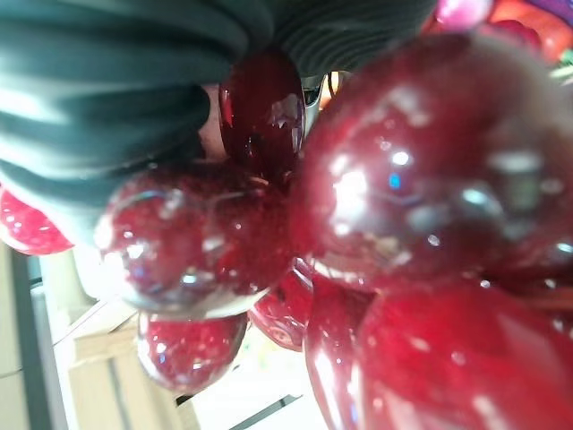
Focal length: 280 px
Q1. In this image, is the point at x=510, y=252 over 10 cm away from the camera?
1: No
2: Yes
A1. 1

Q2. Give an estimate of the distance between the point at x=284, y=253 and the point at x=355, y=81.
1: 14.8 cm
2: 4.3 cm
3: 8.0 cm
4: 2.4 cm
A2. 2

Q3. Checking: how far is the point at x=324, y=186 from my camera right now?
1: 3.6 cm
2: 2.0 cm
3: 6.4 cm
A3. 3

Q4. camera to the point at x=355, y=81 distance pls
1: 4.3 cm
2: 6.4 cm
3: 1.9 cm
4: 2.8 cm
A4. 2

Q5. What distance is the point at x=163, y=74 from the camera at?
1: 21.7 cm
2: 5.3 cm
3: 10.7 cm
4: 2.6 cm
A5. 2

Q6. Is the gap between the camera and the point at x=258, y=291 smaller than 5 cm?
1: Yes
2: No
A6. 2

